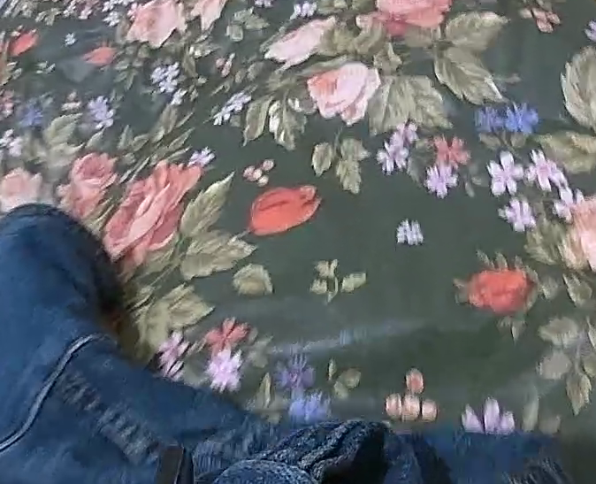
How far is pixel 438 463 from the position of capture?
130 mm

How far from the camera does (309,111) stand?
0.812 ft

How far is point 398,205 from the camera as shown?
0.665 ft

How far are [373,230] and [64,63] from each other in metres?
0.339

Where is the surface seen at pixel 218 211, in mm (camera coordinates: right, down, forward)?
(-33, -13, 227)

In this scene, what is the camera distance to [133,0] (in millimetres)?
412

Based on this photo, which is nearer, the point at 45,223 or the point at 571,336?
the point at 571,336

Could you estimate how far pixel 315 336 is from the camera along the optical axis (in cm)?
17.8

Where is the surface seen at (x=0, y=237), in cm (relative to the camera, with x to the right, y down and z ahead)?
(-12.3, -0.5, 20.3)

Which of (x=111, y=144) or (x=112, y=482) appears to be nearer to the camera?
(x=112, y=482)

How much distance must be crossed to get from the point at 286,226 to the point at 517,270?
0.088 m

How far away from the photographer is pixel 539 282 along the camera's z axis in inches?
6.54

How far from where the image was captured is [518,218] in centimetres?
18.1

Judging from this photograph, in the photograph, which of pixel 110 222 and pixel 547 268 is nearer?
pixel 547 268

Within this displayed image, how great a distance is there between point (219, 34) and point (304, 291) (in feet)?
0.780

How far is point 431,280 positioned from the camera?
0.591ft

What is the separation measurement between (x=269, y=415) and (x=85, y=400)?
62 mm

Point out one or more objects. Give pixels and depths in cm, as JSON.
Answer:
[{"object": "blue denim jacket", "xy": [29, 359], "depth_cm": 17.7}, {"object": "floral bedspread", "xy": [418, 147], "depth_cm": 21.4}]
